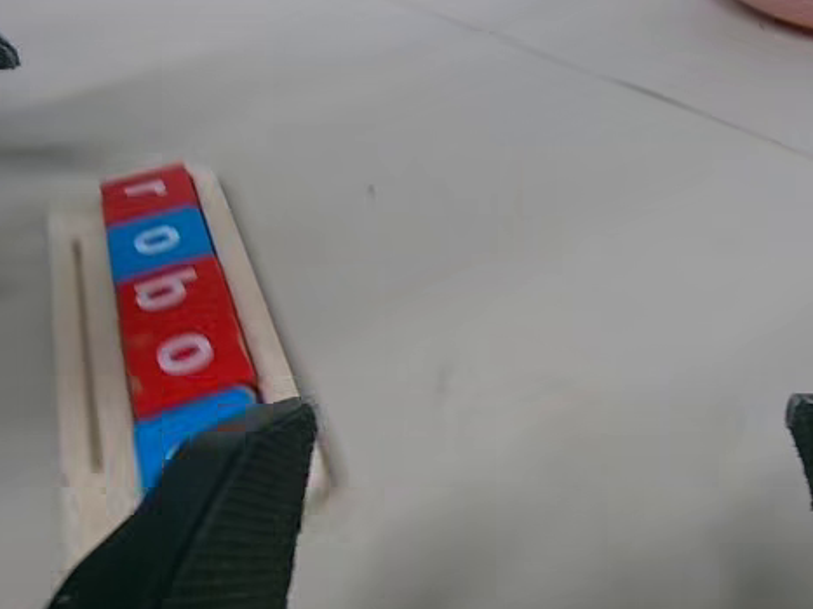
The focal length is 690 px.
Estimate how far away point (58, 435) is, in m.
0.191
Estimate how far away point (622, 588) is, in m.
0.145
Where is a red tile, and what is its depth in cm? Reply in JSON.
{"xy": [157, 190], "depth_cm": 25.3}
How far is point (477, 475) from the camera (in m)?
0.172
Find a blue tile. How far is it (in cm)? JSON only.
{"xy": [154, 242], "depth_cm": 23.1}
